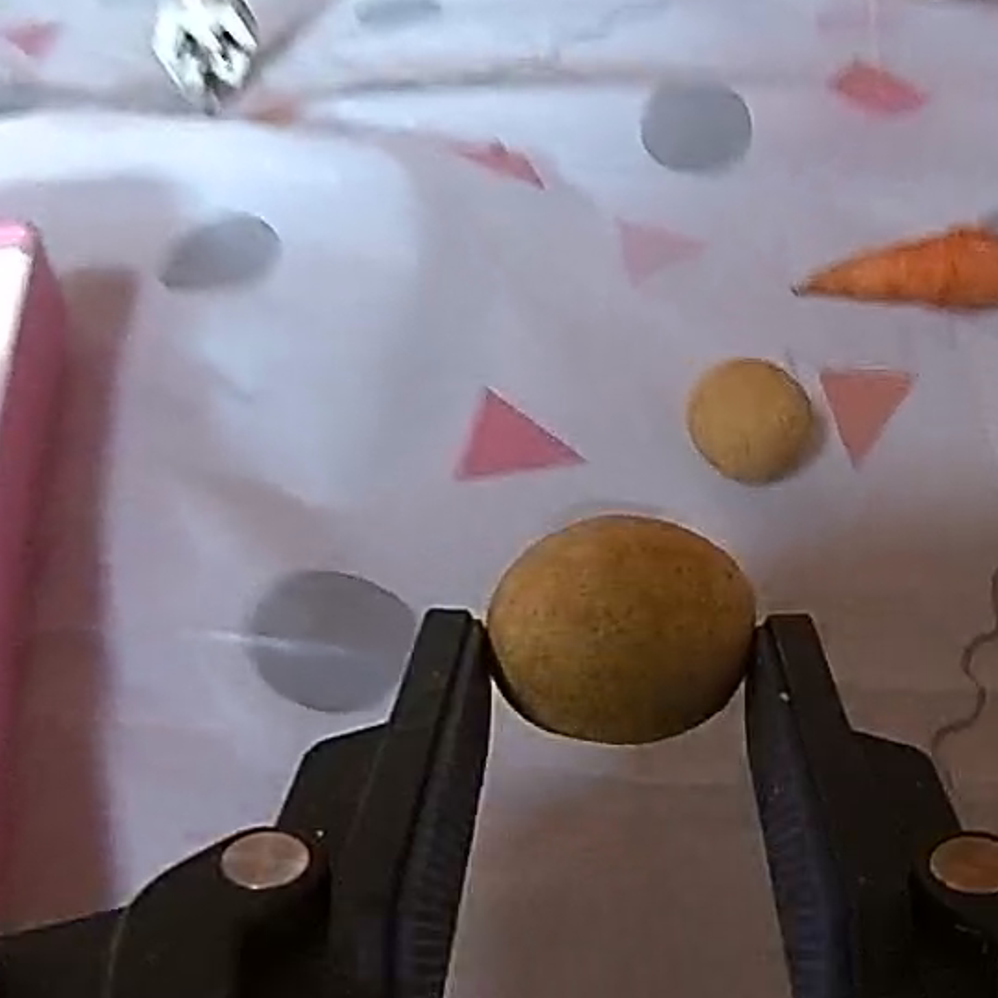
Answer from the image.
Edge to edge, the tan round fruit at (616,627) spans 27 millimetres.
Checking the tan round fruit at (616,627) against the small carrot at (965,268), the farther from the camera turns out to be the small carrot.
